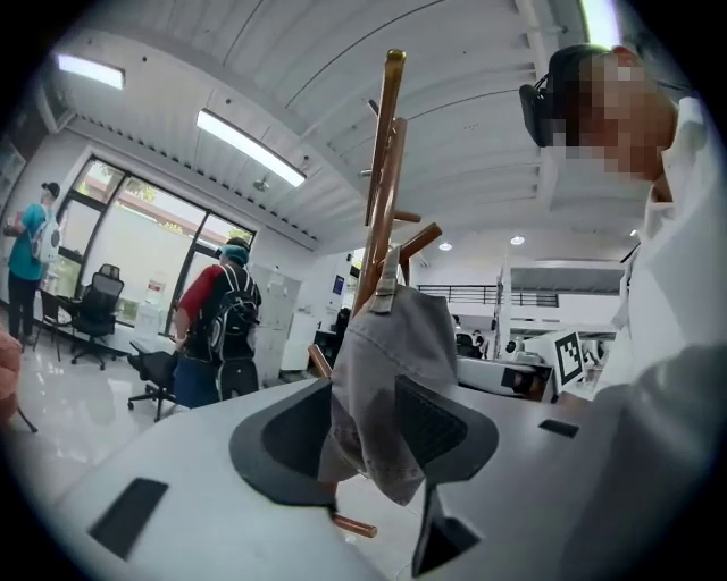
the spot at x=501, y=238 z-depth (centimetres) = 554.1
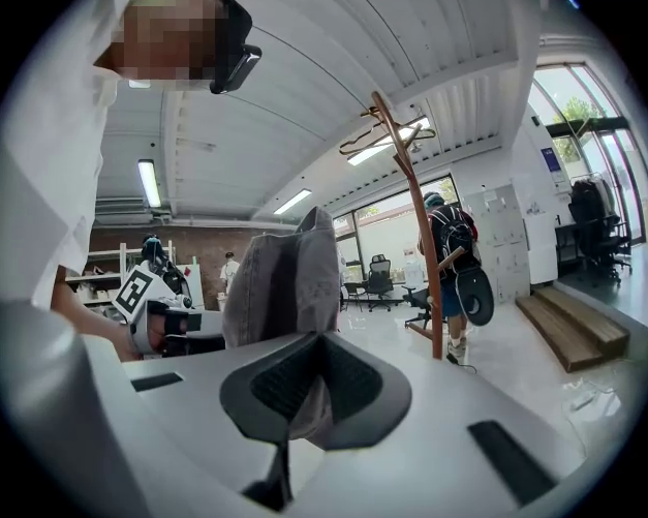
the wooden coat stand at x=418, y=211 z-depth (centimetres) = 40.7
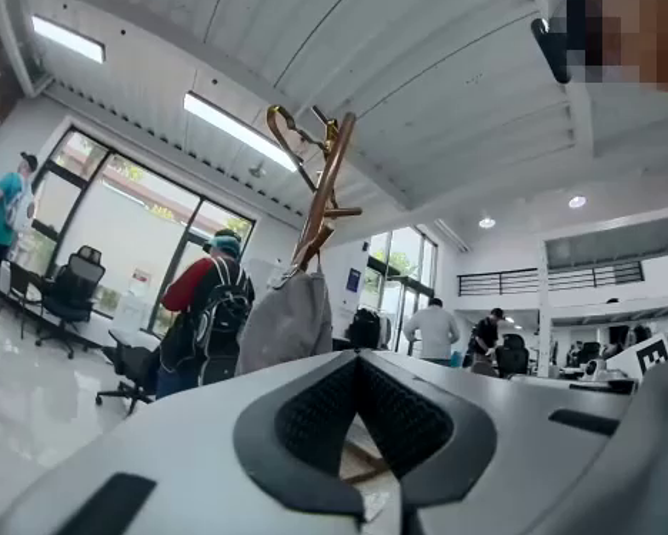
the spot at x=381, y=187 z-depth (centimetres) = 223.4
